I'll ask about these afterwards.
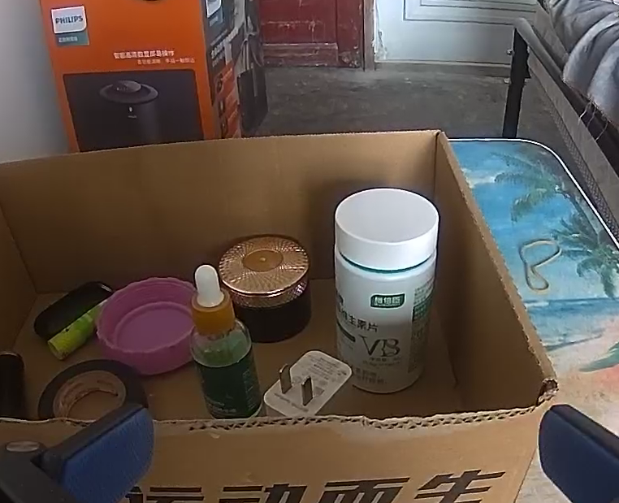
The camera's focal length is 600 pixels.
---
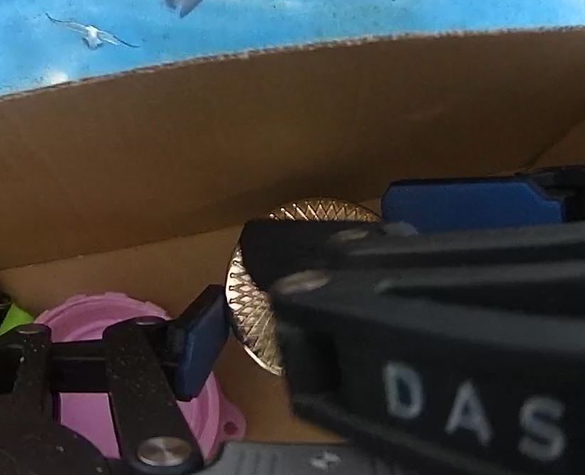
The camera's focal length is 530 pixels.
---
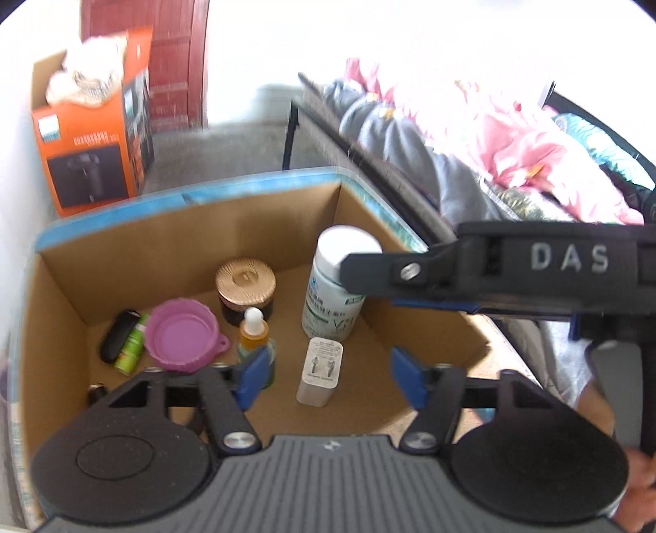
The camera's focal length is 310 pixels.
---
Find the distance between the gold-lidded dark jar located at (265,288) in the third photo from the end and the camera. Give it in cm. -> Somewhere near 35.6 cm.
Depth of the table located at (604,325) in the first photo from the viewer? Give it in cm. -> Somewhere near 37.3 cm.
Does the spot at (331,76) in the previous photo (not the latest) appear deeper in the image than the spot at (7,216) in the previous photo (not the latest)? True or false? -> false
